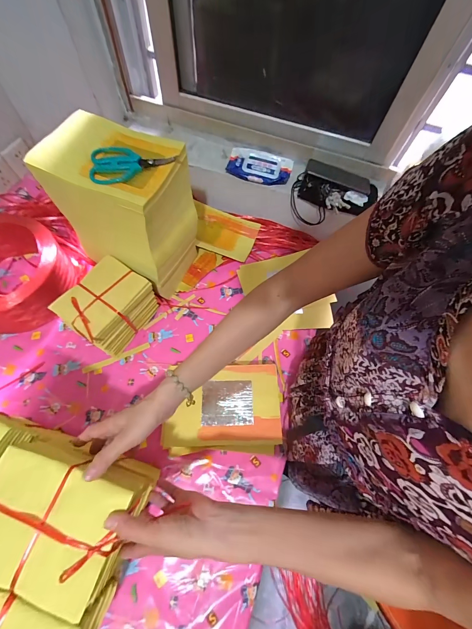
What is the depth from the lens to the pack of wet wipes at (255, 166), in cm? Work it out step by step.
Opposite edges: (228, 159), (290, 175)
Physical size across the view ≈ 17.2 cm
Size in the image = √((290 - 228)² + (175 - 159)²) = 64 px
Focal length ≈ 270 px
Depth = focal length × physical size / size in the image = 270 × 17.2 / 64 = 72.6 cm
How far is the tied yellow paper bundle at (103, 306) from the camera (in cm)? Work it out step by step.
Opposite edges: (136, 272), (80, 335)
Physical size across the view ≈ 19.4 cm
Size in the image = √((136 - 80)² + (335 - 272)²) = 84 px
Depth = focal length × physical size / size in the image = 270 × 19.4 / 84 = 62.4 cm
